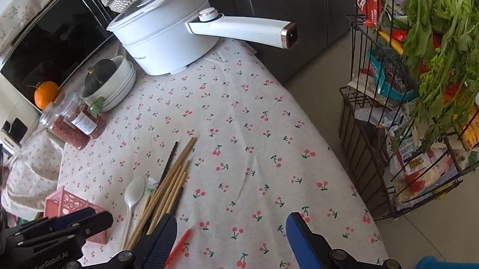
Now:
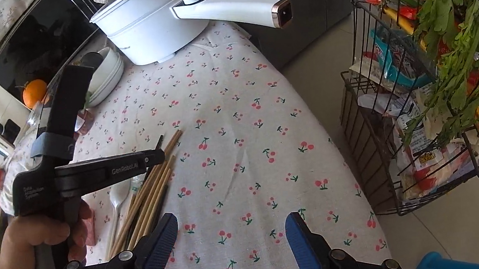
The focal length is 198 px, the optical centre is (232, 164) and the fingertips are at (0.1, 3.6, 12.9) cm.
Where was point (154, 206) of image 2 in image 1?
[170, 206]
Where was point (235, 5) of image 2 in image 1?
[247, 26]
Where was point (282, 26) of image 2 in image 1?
[289, 47]
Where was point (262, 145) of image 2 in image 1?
[270, 152]
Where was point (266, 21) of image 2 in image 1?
[275, 43]
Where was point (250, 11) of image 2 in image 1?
[261, 32]
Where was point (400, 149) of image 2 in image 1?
[392, 157]
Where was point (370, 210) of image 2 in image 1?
[365, 208]
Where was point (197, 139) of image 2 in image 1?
[211, 146]
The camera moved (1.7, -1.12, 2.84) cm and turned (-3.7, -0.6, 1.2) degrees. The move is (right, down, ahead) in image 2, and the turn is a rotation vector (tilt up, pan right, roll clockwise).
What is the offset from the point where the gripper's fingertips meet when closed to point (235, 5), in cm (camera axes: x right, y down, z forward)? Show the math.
Same point in image 1: (247, 26)
Lens distortion: too large to triangulate
Estimated depth ≈ 19.5 cm
Right of the camera ≈ 0.3 cm
Down from the camera ≈ -20.6 cm
From the fingertips = (right, down, depth) − fingertips = (0.3, -20.6, 19.5) − (0.1, 3.6, 12.9) = (0.2, -24.2, 6.6) cm
Between the fingers? no
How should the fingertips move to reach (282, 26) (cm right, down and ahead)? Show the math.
Same point in image 1: (289, 47)
Lens distortion: too large to triangulate
Estimated depth ≈ 19.1 cm
Right of the camera ≈ 6.0 cm
Down from the camera ≈ -16.7 cm
From the fingertips = (right, down, depth) − fingertips = (6.0, -16.7, 19.1) − (0.1, 3.6, 12.9) = (5.9, -20.3, 6.2) cm
Between the fingers? no
